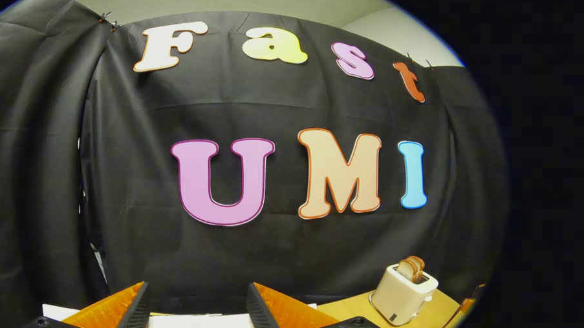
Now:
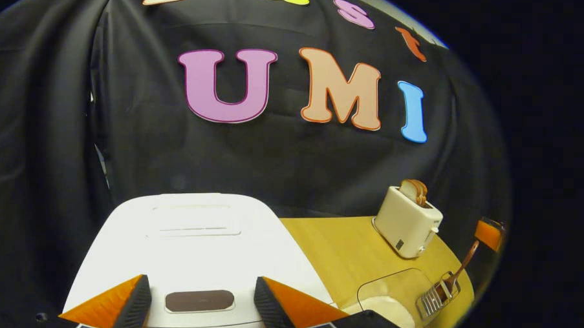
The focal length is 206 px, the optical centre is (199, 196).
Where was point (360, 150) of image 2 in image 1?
[358, 230]
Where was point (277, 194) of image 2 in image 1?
[275, 286]
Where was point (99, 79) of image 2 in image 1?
[91, 172]
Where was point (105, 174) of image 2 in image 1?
[103, 273]
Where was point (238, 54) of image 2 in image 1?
[234, 146]
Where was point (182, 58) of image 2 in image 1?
[175, 149]
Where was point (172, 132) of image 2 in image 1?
[167, 235]
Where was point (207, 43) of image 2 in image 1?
[200, 129]
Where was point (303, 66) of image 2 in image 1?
[301, 153]
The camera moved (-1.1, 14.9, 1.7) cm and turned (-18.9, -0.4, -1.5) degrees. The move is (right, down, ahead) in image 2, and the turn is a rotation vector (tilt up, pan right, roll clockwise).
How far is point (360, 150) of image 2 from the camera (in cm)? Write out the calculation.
Match in image 1: (358, 230)
Lens distortion: too large to triangulate
Depth by eye ~ 52.1 cm
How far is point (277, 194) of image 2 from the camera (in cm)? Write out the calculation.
Match in image 1: (275, 286)
Lens distortion: too large to triangulate
Depth by eye ~ 66.2 cm
